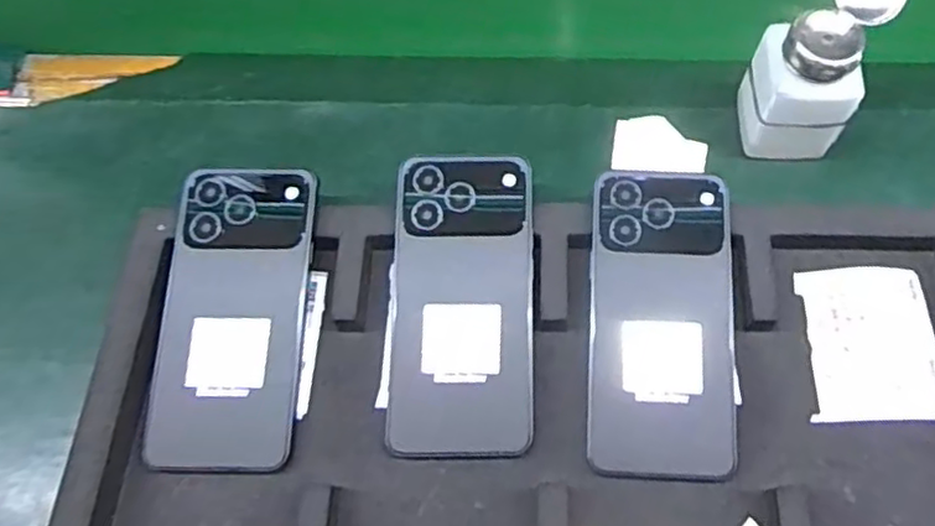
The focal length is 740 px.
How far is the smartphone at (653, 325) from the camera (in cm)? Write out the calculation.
Edge pixels: (663, 172), (661, 478)
Physical span parallel to the image plane ≈ 16.5 cm
Apparent span = √((663 − 661)² + (478 − 172)²) = 306 px
Distance = focal length × physical span / apparent span = 740 × 16.5 / 306 = 39.9 cm
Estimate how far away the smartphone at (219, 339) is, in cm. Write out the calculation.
Edge pixels: (244, 169), (215, 471)
Physical span parallel to the image plane ≈ 16.4 cm
Apparent span = √((244 − 215)² + (471 − 169)²) = 303 px
Distance = focal length × physical span / apparent span = 740 × 16.4 / 303 = 40.1 cm
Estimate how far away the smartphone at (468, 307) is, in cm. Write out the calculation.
Edge pixels: (461, 157), (459, 456)
Physical span parallel to the image plane ≈ 16.3 cm
Apparent span = √((461 − 459)² + (456 − 157)²) = 299 px
Distance = focal length × physical span / apparent span = 740 × 16.3 / 299 = 40.3 cm
